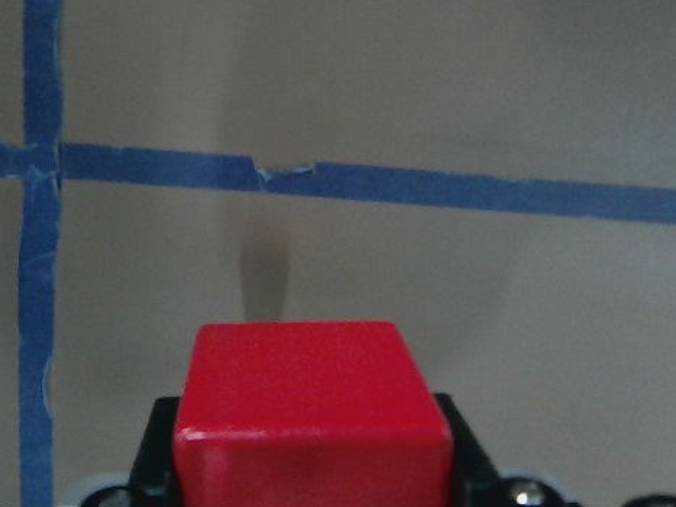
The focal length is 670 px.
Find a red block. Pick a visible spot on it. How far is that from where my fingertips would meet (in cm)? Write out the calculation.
Where the fingertips would meet: pixel (299, 431), depth ≈ 16.0 cm
Red block: pixel (311, 430), depth ≈ 12.9 cm
Forward = object depth - fingertip depth = 12.9 - 16.0 = -3.1 cm
Right of the fingertips ≈ 0.0 cm
Down from the fingertips ≈ -1.2 cm
Total distance = √(forward² + right² + down²) = √((-3.1)² + 0.0² + (-1.2)²) = 3.3 cm
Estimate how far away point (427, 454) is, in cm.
12.9
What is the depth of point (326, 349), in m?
0.159
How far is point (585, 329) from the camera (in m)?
0.193
